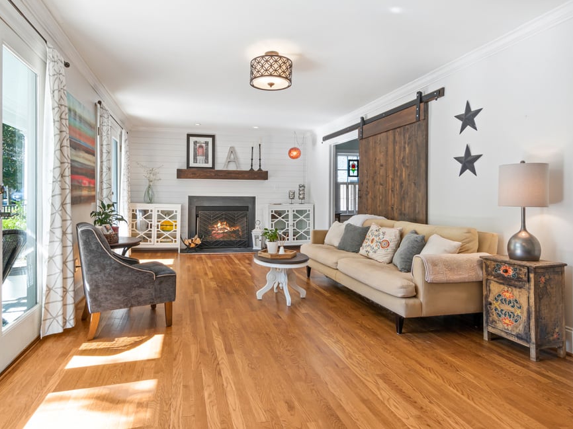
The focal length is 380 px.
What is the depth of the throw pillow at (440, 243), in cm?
343.4
